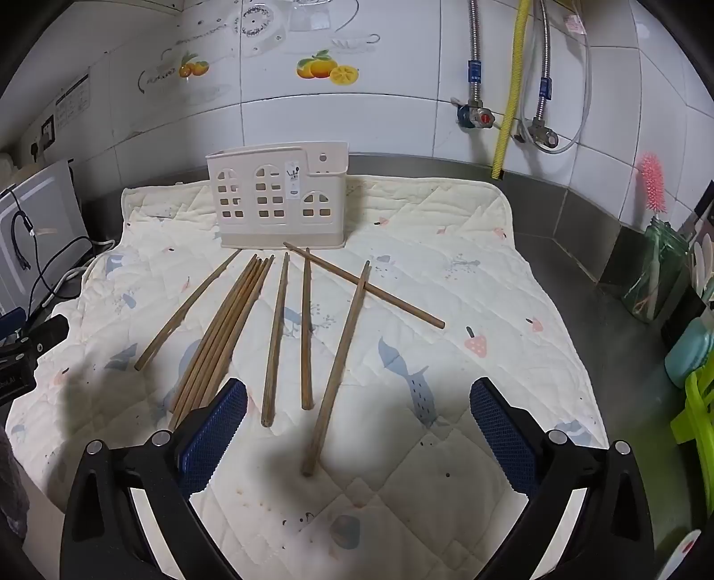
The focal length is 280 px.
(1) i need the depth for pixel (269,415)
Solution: approx. 0.185 metres
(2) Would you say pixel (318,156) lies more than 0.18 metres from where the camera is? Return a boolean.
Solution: true
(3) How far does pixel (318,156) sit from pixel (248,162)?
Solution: approx. 0.100 metres
